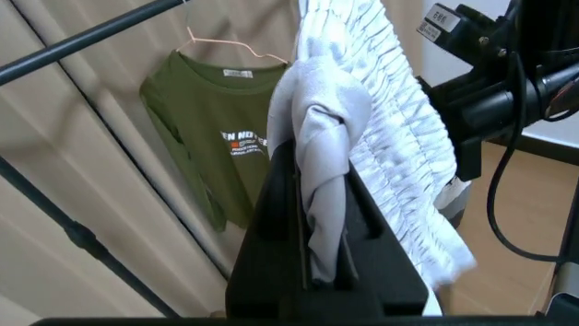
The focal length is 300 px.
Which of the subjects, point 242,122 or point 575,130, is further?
point 575,130

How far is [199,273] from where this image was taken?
1033mm

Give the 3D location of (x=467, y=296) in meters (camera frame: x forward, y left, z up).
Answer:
(1.030, -0.609, -0.459)

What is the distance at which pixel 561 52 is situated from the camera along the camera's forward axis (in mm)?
270

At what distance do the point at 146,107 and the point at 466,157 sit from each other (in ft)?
2.306

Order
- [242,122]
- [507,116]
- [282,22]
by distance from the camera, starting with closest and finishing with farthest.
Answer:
[507,116], [242,122], [282,22]

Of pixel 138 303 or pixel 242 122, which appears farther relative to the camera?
pixel 138 303

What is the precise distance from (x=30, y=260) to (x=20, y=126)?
330mm

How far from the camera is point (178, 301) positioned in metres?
1.070

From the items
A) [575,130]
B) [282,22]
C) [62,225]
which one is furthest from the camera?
[575,130]

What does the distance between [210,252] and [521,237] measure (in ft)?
3.875

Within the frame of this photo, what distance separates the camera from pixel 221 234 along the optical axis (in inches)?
41.13

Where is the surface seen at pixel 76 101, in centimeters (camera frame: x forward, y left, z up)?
(62.5, 45.1, 13.0)

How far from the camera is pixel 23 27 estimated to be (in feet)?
1.767

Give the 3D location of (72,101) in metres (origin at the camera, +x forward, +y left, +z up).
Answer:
(0.622, 0.459, 0.130)

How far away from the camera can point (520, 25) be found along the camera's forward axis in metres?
0.270

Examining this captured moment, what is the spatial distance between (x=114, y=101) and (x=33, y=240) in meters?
0.409

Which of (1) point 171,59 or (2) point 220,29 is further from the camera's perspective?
(2) point 220,29

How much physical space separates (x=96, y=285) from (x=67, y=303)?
0.079 meters

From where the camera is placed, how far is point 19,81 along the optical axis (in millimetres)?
586

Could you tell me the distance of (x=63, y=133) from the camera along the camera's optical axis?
2.189 ft

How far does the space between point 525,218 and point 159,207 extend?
1.381 meters

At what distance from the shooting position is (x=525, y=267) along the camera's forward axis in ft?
3.478
